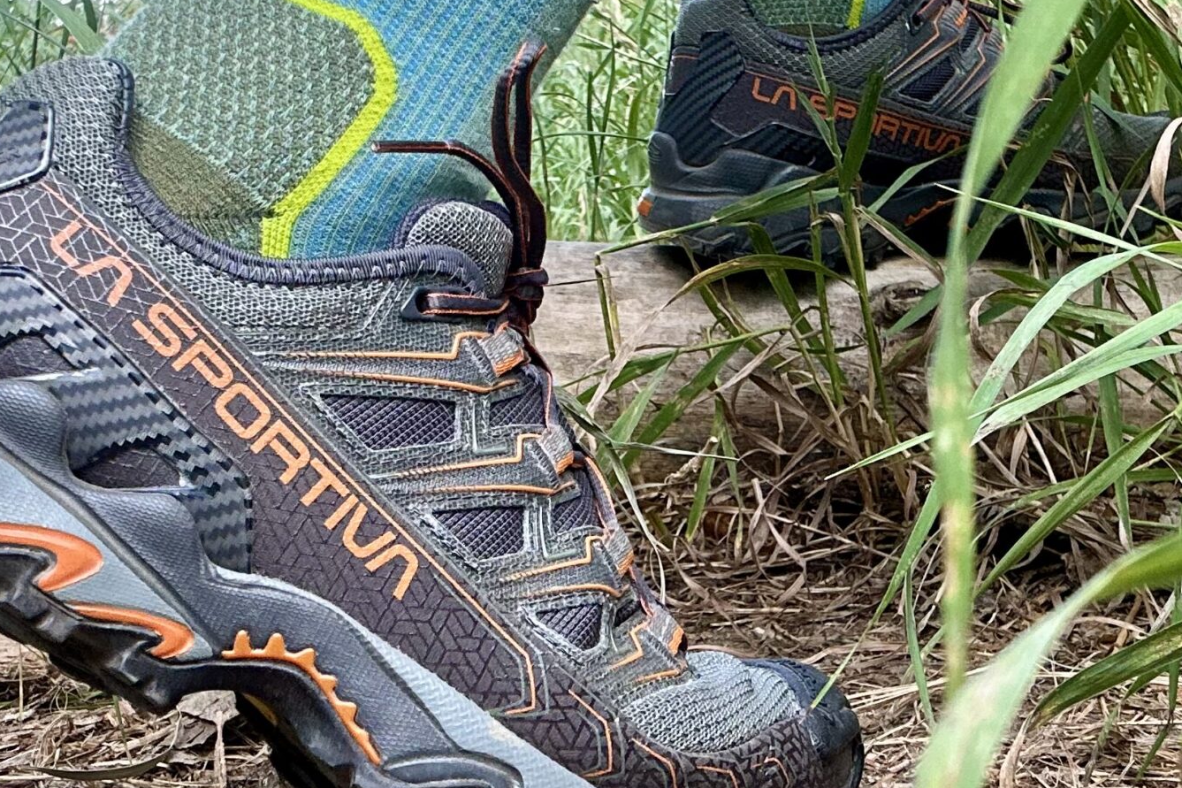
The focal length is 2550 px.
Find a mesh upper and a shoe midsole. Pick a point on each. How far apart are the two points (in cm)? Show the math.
Mesh upper: at (430, 420), depth ≈ 65.8 cm
Shoe midsole: at (251, 604), depth ≈ 62.6 cm
Difference in the image plane ≈ 6.1 cm
Depth difference = 65.8 - 62.6 = 3.2 cm
Total distance = √(difference in the image plane² + depth difference²) = √(6.1² + 3.2²) = 6.9 cm
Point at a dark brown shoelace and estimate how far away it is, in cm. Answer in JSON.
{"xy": [511, 194], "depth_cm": 67.7}
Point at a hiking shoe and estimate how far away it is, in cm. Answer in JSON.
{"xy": [289, 508], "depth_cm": 63.6}
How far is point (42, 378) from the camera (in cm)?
61.7
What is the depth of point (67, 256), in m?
0.625
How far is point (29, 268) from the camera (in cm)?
62.3
